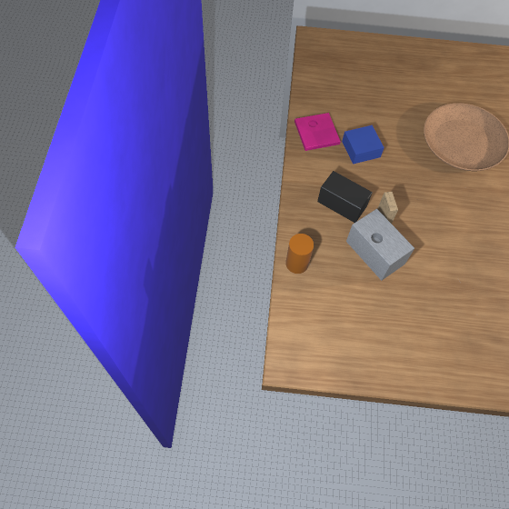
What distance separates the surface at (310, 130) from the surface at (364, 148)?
10.3 centimeters
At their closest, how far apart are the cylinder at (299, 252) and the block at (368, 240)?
7.2 centimeters
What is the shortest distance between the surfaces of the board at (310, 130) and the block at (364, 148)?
0.6 centimeters
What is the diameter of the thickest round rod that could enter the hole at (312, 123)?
1.7 centimeters
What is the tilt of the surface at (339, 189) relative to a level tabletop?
0°
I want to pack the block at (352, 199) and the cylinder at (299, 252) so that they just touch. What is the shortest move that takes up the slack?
9.8 centimeters
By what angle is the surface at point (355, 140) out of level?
1°
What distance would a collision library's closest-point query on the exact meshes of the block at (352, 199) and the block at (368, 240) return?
1.7 centimeters
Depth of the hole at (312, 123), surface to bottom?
0.4 centimeters
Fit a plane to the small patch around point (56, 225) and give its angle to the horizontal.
90°
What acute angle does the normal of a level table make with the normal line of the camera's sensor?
28°
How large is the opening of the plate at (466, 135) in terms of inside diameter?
14.6 centimeters
